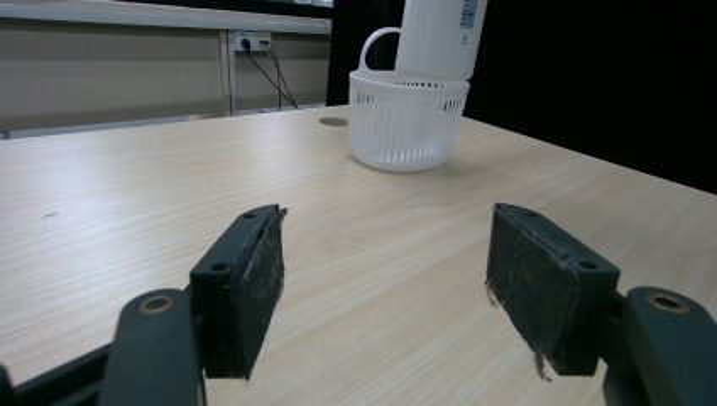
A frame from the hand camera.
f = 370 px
nearest to cam (point <19, 188>|point <203, 82>) = Point <19, 188>
depth of point <98, 180> = 12 inches
less depth (point <313, 224> vs point <218, 134>) = Point <313, 224>
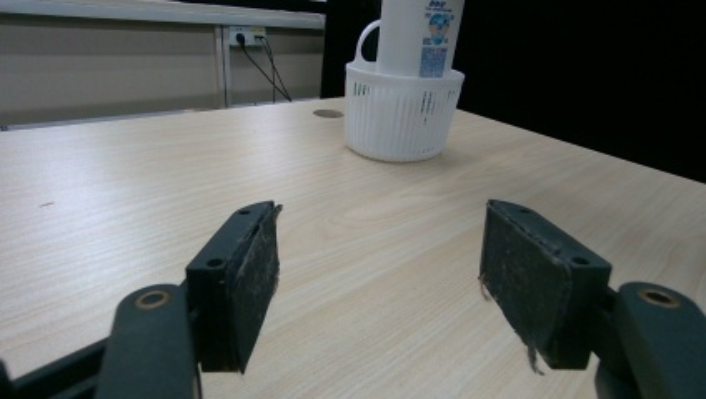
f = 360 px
nearest to cam (point <423, 200>|point <297, 62>) = Point <423, 200>
depth of point <546, 275> = 3 inches
less depth (point <492, 165> vs point <99, 311>) = Point <99, 311>
